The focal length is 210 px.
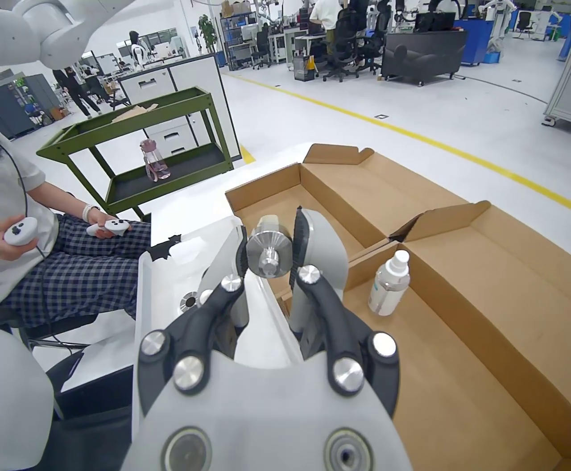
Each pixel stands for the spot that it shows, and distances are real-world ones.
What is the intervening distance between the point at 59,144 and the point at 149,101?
1.558 feet

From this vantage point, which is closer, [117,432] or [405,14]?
[117,432]

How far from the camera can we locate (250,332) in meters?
0.354

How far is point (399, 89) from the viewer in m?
2.977

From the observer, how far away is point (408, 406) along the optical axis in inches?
9.68

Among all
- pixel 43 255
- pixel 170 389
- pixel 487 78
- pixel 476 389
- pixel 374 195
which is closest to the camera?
pixel 170 389

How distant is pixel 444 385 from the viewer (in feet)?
0.829

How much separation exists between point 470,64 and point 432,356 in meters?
5.474

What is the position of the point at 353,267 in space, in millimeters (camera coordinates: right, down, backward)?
(117, 66, -329)

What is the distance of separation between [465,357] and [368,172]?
0.469 meters

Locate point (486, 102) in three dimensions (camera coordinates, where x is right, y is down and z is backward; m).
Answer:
(2.520, -1.490, -2.316)

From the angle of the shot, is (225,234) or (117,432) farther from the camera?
(117,432)

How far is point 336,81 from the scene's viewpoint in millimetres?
3706

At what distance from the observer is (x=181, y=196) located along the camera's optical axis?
0.684 m

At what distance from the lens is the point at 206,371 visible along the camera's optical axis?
0.057 m

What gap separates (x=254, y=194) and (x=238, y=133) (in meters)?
2.381

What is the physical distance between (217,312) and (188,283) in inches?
16.41

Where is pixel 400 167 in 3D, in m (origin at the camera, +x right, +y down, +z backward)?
(0.336, -0.160, -0.568)

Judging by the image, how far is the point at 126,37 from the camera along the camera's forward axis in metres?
5.054

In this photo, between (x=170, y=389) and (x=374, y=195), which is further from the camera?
(x=374, y=195)

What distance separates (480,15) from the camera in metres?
2.948

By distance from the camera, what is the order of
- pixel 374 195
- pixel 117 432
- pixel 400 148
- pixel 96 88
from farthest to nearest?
pixel 96 88
pixel 400 148
pixel 117 432
pixel 374 195

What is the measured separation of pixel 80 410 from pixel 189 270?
1.994ft
